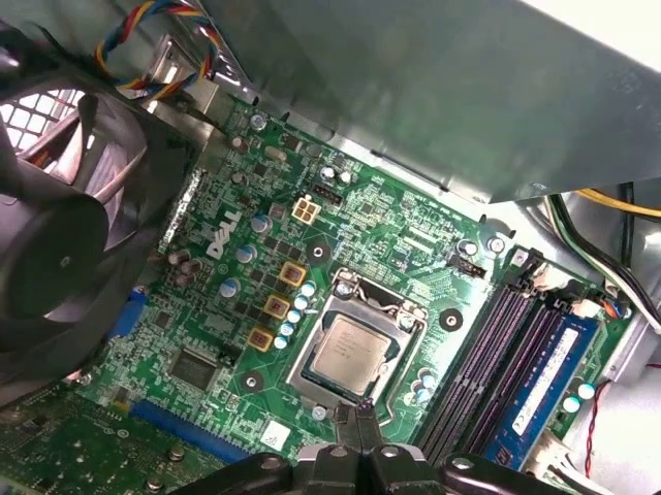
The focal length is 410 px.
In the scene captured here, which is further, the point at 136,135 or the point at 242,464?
the point at 136,135

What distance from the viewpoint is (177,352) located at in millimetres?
209

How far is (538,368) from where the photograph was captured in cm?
19.3

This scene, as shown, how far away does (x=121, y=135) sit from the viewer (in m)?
0.123

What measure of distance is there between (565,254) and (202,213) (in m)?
0.187

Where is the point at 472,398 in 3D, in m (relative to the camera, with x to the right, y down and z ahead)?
(0.071, 0.073, 0.204)

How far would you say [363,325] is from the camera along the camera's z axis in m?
0.201

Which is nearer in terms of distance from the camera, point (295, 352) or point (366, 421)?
point (366, 421)

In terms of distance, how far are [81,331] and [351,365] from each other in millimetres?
119

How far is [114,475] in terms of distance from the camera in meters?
0.160

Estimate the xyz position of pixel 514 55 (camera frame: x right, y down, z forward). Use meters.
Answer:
(0.034, -0.036, 0.074)

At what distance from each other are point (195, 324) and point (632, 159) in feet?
0.623

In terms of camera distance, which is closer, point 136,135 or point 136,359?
point 136,135

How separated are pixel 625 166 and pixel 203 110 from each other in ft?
0.504

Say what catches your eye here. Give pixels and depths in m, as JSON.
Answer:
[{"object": "round black fan", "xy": [53, 248], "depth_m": 0.103}, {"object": "green board", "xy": [237, 309], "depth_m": 0.208}, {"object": "cpu", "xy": [351, 353], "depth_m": 0.203}]

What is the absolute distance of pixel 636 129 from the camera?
0.252 ft

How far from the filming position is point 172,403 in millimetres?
211

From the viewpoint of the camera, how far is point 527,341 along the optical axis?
0.200 meters
